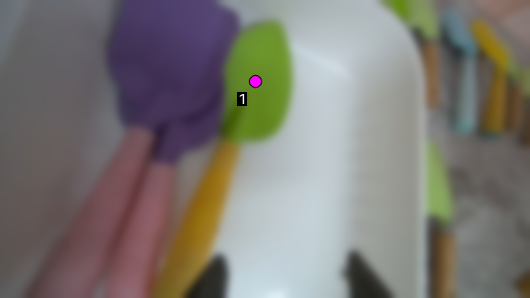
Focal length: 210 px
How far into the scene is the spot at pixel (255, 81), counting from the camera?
7.0 inches.
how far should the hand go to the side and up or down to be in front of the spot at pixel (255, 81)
Left 1.1 inches, then up 2.0 inches.
